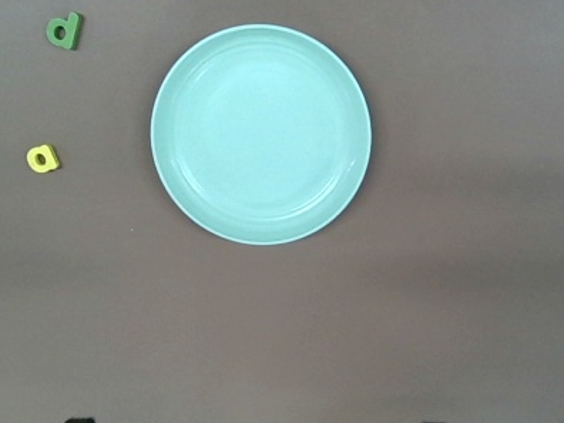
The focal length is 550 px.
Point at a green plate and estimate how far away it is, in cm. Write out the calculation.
Position in the image: (262, 131)
Edges: (151, 134), (371, 134)
Apparent size = 371 - 151 = 220 px
Actual size ≈ 19.7 cm
Distance from the camera = focal length × actual size / apparent size = 550 × 19.7 / 220 = 49.2 cm
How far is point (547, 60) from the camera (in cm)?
50.1
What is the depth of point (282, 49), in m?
0.48
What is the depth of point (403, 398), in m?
0.62
